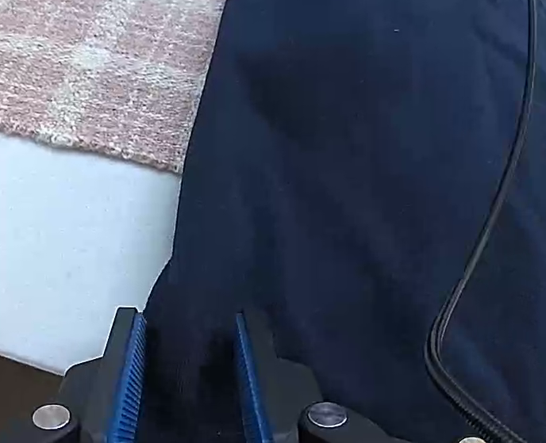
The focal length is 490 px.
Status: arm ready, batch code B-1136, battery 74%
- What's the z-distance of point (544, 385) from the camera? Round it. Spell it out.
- sixteen centimetres
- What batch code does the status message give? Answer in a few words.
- B-1136
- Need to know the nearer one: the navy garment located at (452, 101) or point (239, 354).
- point (239, 354)
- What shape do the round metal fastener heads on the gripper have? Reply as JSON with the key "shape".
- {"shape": "circular"}
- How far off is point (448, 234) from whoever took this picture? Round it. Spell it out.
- sixteen centimetres
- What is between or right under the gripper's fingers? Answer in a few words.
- Dark navy fabric
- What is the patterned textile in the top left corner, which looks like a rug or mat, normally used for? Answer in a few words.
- Covering a surface
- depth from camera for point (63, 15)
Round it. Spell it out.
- sixteen centimetres
